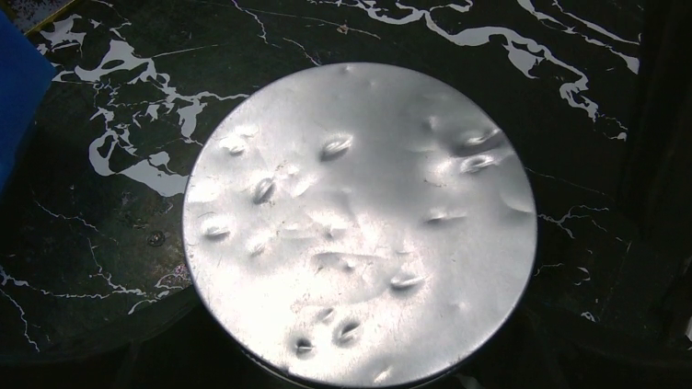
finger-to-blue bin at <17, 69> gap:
14.1 centimeters
